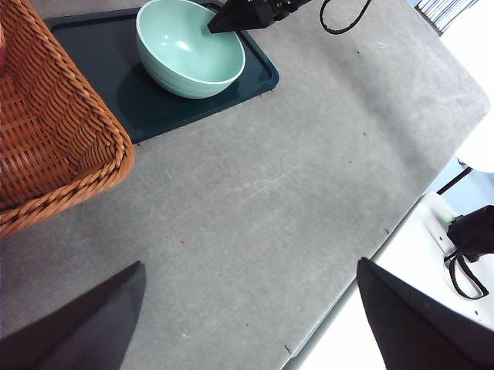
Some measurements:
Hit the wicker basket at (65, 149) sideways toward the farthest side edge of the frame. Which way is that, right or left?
Right

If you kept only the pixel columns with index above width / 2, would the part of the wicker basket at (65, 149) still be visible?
No

